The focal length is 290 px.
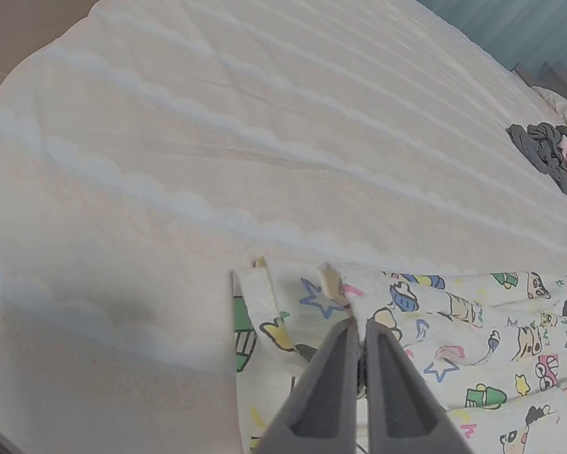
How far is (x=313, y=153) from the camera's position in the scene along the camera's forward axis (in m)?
0.227

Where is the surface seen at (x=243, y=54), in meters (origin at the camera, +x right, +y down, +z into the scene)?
(-0.046, -0.164, 0.257)

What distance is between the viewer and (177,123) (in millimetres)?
195

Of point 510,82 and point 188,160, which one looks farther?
point 510,82

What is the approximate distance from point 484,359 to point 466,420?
5.0 centimetres

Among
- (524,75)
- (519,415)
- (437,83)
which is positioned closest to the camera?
(519,415)

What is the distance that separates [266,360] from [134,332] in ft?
0.205

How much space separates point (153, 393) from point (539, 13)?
208.4cm

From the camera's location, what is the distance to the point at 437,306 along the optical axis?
6.02 inches

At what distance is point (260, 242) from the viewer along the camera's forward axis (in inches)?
6.96

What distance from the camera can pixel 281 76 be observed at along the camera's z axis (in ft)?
0.858

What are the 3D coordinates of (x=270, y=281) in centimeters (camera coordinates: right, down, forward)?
(-0.7, 2.8, 15.3)

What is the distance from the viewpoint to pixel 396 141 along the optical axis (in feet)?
0.911

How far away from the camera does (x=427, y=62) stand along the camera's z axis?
17.94 inches

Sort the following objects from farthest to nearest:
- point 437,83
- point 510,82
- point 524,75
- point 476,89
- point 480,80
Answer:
point 524,75 > point 510,82 > point 480,80 > point 476,89 > point 437,83

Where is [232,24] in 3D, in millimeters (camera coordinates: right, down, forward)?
(-67, -215, 275)

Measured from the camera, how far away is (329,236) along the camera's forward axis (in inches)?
7.69

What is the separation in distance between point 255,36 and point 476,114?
41.8cm

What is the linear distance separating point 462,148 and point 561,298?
232mm

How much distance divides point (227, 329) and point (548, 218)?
1.652 feet

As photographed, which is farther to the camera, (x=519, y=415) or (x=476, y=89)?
(x=476, y=89)

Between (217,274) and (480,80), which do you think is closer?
(217,274)

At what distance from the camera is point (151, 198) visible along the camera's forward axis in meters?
0.166
